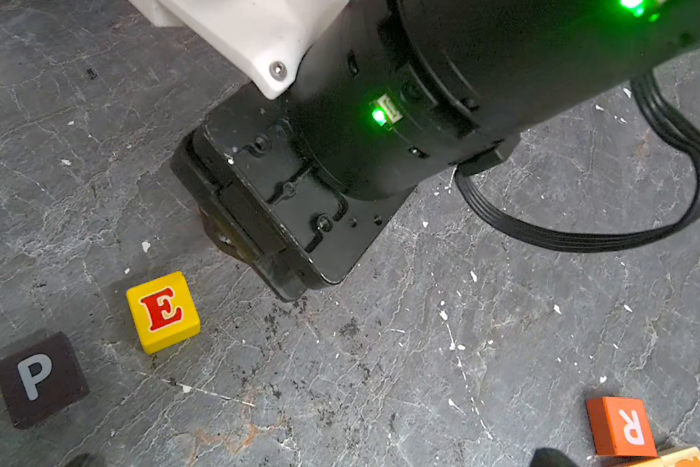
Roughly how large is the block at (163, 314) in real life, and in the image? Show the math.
Real size ≈ 3.2 cm
Edges: (152, 281), (174, 343)
Apparent size = √((174 - 152)² + (343 - 281)²) = 66 px
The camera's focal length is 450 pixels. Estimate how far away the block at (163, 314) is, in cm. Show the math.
Distance = focal length · real size / apparent size = 450 · 3.2 / 66 = 21.8 cm
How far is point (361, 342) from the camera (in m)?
0.260
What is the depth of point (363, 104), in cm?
11.7
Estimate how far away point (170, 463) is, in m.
0.214
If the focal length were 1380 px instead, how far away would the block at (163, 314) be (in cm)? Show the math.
Distance = focal length · real size / apparent size = 1380 · 3.2 / 66 = 66.9 cm
